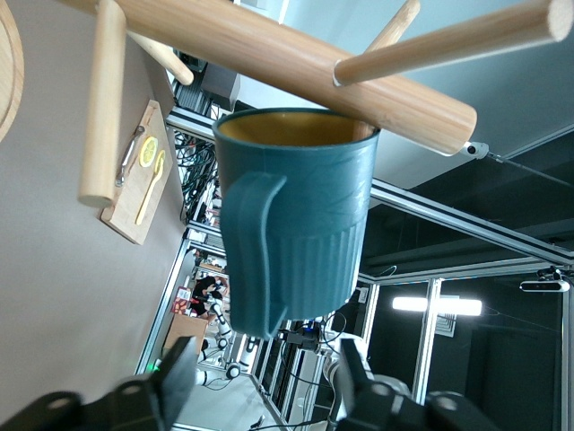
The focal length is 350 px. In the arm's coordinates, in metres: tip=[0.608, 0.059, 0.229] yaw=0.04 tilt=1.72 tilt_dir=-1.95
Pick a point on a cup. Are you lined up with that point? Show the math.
Cup: at (297, 215)
Where the gripper would land if it went straight down: left of the image
Gap right in the image: about 0.063 m
Gap up in the image: about -0.020 m
Image right, in the arm's axes = (cos(yaw), sin(yaw)) = (cos(0.04), sin(0.04)) = (0.999, 0.040)
Image up, in the arm's axes = (-sin(yaw), cos(yaw)) = (-0.040, 0.999)
Move = gap right * image right + gap up * image up = 0.063 * (0.999, 0.040) + (-0.020) * (-0.040, 0.999) = (0.064, -0.017) m
Goal = tip + move = (0.608, 0.059) + (0.064, -0.017) = (0.672, 0.042) m
Length of the move = sqrt(0.064^2 + (-0.017)^2) = 0.066 m
Lined up (within 0.02 m)? 0.066 >= 0.02, so no
